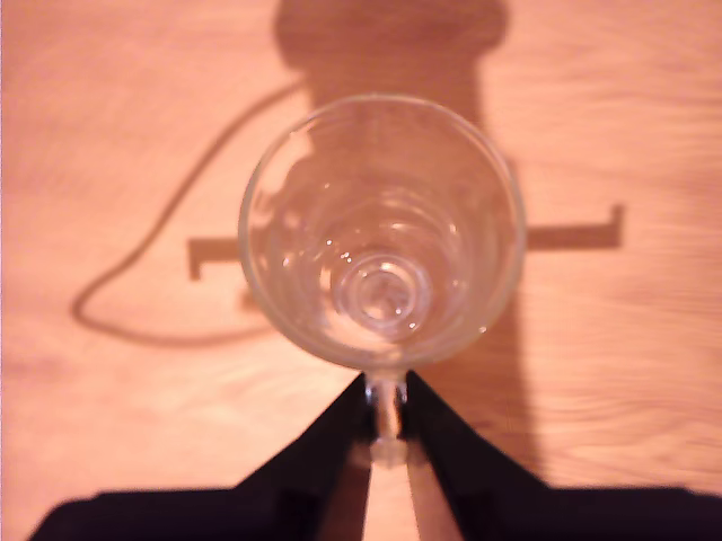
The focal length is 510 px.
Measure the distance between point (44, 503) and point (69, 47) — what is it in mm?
215

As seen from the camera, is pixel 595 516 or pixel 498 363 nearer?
pixel 595 516

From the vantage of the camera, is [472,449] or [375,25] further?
[375,25]

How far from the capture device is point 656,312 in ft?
0.768

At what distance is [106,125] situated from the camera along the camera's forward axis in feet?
0.744

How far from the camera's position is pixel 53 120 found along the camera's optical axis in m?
0.227

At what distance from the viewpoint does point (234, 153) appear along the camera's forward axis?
0.228 metres

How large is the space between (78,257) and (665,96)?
27.0 centimetres

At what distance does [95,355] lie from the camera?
24.1 centimetres

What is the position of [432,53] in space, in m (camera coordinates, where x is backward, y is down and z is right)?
(-0.222, -0.099, 0.025)

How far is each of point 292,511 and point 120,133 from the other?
21.5 centimetres

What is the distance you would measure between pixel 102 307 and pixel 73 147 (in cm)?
7.3

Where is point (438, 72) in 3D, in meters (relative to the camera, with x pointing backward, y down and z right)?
(-0.223, -0.091, 0.028)

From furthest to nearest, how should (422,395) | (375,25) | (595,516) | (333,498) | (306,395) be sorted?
(306,395) → (375,25) → (422,395) → (333,498) → (595,516)

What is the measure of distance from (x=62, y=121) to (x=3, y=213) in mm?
51

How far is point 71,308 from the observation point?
238 millimetres

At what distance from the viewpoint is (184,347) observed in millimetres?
240

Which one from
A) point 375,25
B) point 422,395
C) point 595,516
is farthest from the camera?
point 375,25

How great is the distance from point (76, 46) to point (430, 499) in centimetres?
23.9

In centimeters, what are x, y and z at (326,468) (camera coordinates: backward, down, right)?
(-8.5, 3.1, -0.8)

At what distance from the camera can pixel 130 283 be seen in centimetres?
23.6

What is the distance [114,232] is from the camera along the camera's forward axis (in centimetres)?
23.3
